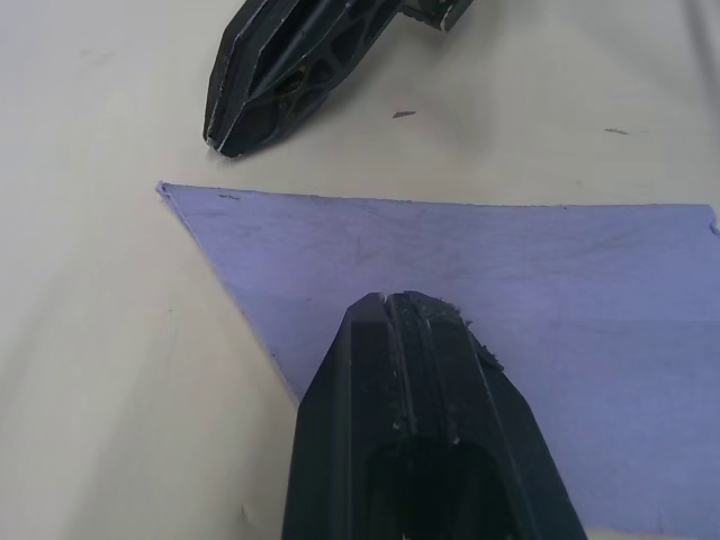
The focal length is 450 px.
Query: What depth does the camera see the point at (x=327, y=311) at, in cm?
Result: ~9.9 cm.
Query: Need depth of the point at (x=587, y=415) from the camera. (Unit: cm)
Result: ~8.6 cm.
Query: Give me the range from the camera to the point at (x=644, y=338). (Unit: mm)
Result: ~93 mm.
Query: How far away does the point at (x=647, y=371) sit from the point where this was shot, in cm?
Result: ~9.0 cm.
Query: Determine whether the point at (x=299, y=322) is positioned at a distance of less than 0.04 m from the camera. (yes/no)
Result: No.
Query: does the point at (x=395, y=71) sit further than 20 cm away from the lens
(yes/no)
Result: No.
